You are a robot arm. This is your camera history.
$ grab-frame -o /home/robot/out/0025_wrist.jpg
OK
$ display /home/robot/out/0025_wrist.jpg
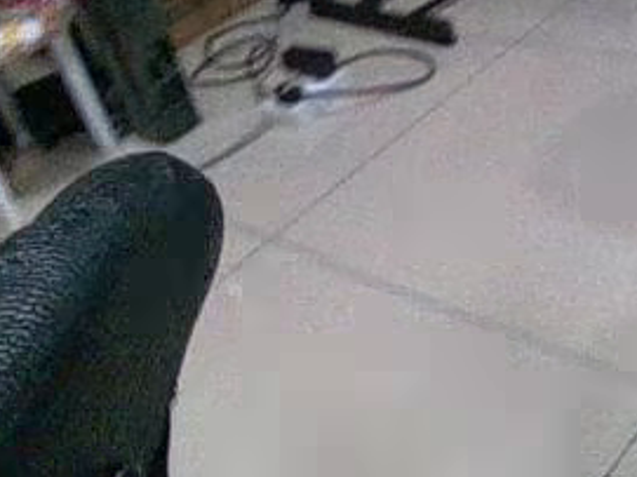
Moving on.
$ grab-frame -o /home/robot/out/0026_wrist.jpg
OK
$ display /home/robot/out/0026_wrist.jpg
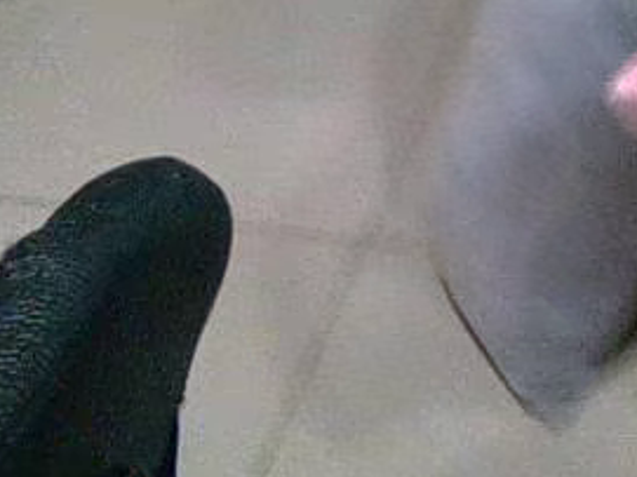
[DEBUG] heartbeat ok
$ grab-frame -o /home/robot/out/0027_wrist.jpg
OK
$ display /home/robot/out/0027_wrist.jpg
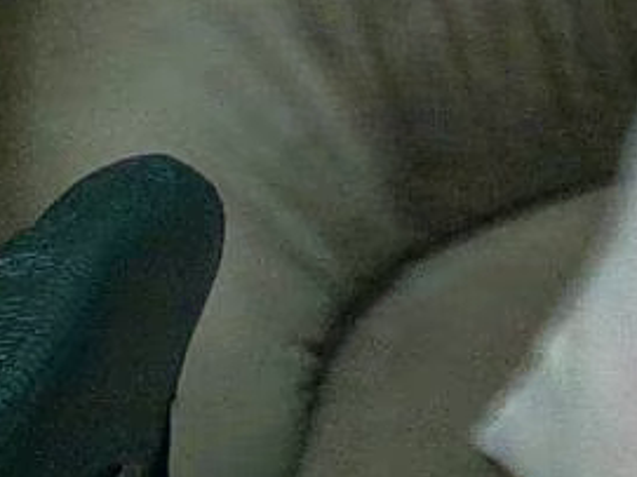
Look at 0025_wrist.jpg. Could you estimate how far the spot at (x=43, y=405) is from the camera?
6.8 cm
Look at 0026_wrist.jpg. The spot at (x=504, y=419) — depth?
69.0 cm
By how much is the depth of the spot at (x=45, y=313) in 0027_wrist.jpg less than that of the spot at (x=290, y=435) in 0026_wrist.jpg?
65.5 cm
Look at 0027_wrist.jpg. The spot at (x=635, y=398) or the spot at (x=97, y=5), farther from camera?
the spot at (x=97, y=5)
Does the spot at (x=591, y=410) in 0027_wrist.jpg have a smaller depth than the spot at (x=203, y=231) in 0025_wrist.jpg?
no
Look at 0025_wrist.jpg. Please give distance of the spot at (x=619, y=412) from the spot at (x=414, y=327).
24.1 cm
